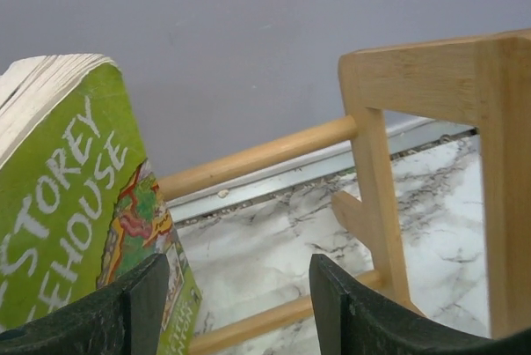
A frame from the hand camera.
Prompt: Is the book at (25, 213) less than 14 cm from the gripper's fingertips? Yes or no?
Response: yes

